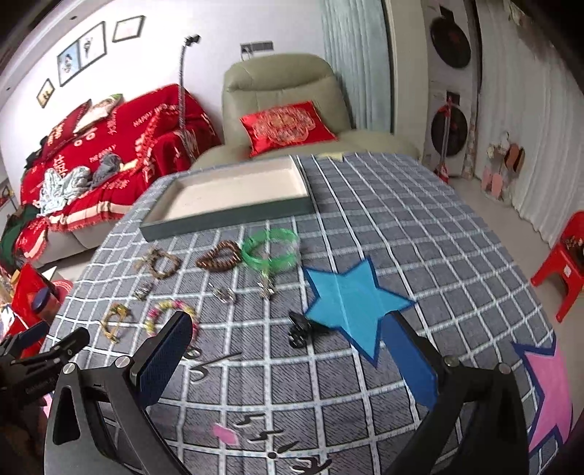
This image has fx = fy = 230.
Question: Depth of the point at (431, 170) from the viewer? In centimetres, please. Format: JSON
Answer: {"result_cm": 155.9}

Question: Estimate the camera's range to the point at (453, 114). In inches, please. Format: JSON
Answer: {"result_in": 45.8}

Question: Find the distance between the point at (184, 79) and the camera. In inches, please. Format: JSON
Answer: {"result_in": 50.0}

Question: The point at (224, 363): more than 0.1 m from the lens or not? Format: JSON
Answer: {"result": true}

